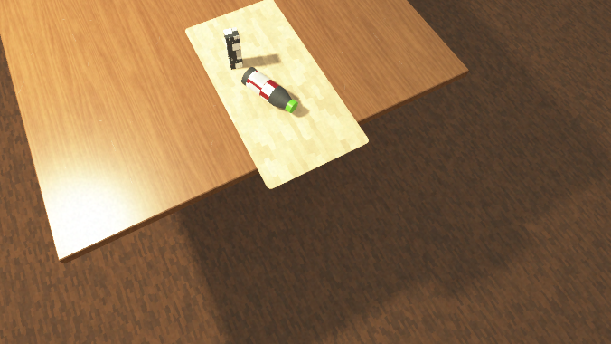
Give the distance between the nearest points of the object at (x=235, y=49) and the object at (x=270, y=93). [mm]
40 millimeters
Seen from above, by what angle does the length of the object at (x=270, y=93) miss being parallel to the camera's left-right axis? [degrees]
38°
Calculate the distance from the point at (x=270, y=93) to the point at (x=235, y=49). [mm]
135 millimeters
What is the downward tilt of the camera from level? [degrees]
66°
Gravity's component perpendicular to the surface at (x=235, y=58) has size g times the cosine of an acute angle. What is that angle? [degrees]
90°
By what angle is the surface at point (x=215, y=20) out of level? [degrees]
1°
